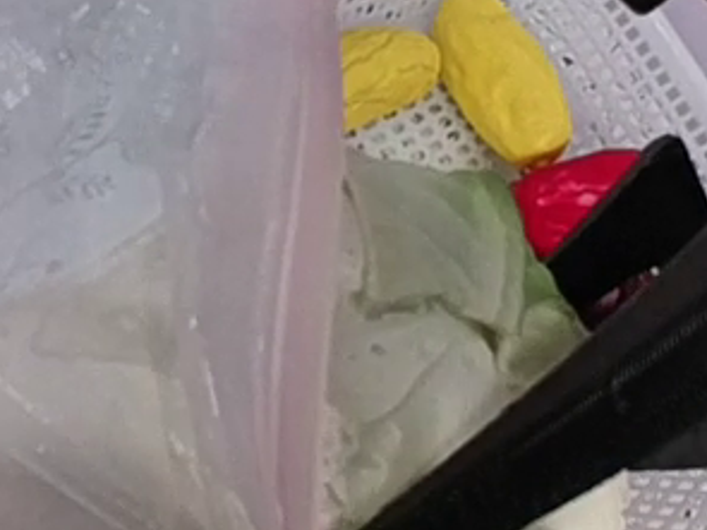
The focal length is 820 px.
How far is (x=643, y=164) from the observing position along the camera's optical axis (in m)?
0.147

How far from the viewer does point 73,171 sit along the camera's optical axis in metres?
0.356

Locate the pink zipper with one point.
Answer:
(288, 245)

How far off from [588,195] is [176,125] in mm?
213

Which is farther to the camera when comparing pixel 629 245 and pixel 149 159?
pixel 149 159

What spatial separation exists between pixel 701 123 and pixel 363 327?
0.371 meters

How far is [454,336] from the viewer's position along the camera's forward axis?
0.130 m

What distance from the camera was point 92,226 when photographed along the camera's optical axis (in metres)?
0.353

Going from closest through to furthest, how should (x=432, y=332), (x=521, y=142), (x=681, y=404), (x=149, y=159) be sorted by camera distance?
(x=681, y=404)
(x=432, y=332)
(x=149, y=159)
(x=521, y=142)

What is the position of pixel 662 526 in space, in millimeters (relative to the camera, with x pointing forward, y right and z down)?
(361, 148, 127)

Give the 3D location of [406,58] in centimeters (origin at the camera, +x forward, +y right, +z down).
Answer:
(40.5, 2.7, -10.4)

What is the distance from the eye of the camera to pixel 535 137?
432 millimetres

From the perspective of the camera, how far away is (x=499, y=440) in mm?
84

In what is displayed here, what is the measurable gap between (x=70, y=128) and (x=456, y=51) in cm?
21.5

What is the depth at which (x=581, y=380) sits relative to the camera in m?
0.078

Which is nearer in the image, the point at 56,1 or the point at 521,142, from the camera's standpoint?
the point at 56,1

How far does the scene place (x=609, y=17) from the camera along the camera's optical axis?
0.448 m

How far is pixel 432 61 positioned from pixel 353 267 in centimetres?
30.8
